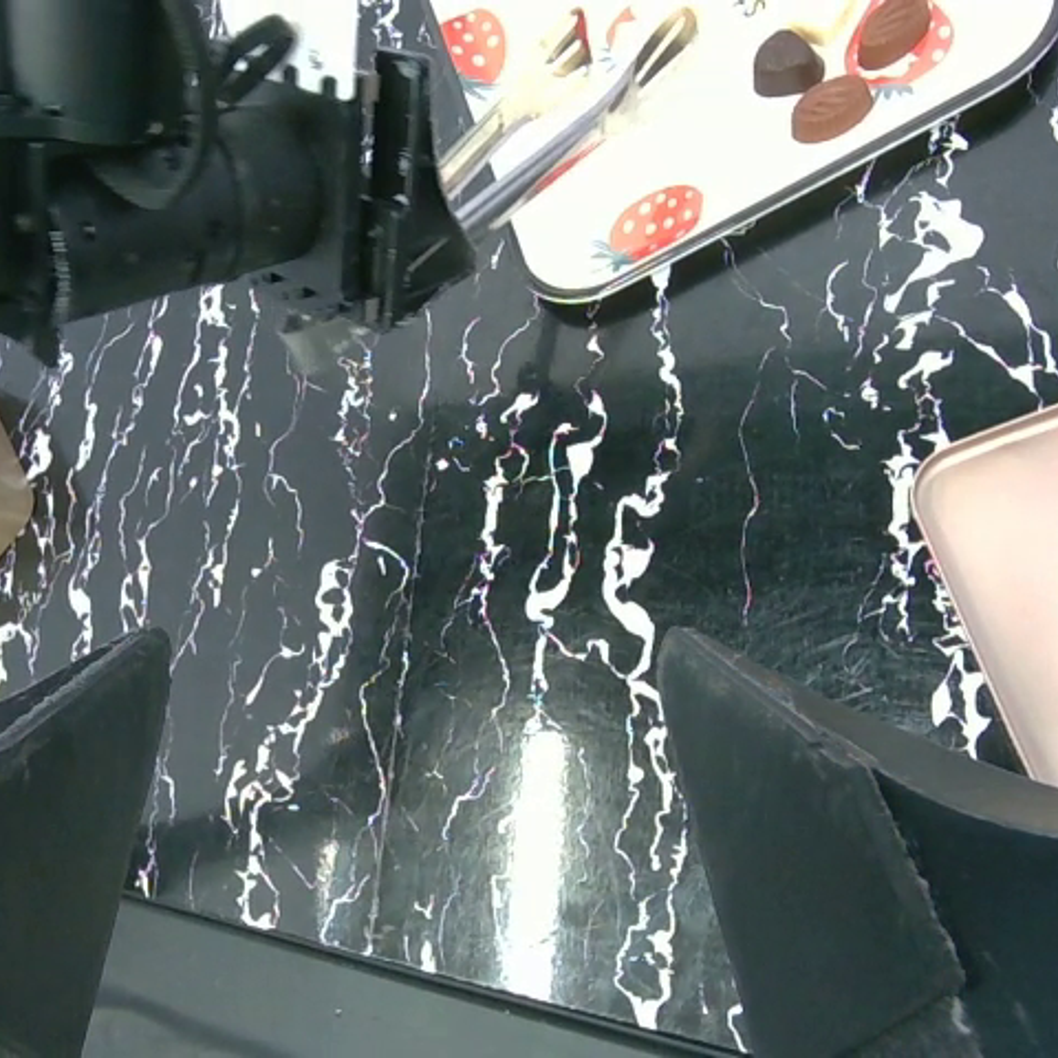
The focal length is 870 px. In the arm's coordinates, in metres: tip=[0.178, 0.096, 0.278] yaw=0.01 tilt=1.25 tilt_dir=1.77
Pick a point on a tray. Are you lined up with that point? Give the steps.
Tray: at (708, 159)
Where the gripper would land, going straight down: (733, 757)
Error right in the picture ≈ 0.028 m (measured in the arm's xy plane; from this camera angle, the point appears left of the landing spot)
Error up in the picture ≈ 0.297 m
Picture right, in the arm's axes = (cos(yaw), sin(yaw)) = (cos(0.01), sin(0.01)) = (1.000, 0.010)
Picture up, in the arm's axes = (-sin(yaw), cos(yaw)) = (-0.010, 1.000)
Move = error right × picture right + error up × picture up = 0.028 × (1.000, 0.010) + 0.297 × (-0.010, 1.000) = (0.025, 0.297) m
Target = tip + move = (0.178, 0.096) + (0.025, 0.297) = (0.203, 0.393) m
Distance to move = √(0.025² + 0.297²) = 0.298 m
Lined up (within 0.02 m)? 0.298 ≥ 0.02, so no
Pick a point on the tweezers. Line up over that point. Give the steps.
Tweezers: at (605, 100)
Where the gripper would land, going straight down: (733, 757)
Error right in the picture ≈ 0.000 m
Error up in the picture ≈ 0.276 m
Picture right, in the arm's axes = (cos(yaw), sin(yaw)) = (cos(0.01), sin(0.01)) = (1.000, 0.010)
Picture up, in the arm's axes = (-sin(yaw), cos(yaw)) = (-0.010, 1.000)
Move = error right × picture right + error up × picture up = 0.000 × (1.000, 0.010) + 0.276 × (-0.010, 1.000) = (-0.003, 0.276) m
Target = tip + move = (0.178, 0.096) + (-0.003, 0.276) = (0.175, 0.372) m
Distance to move = √((-0.003)² + 0.276²) = 0.276 m
Lined up to begin with (within 0.02 m)? 0.276 ≥ 0.02, so no
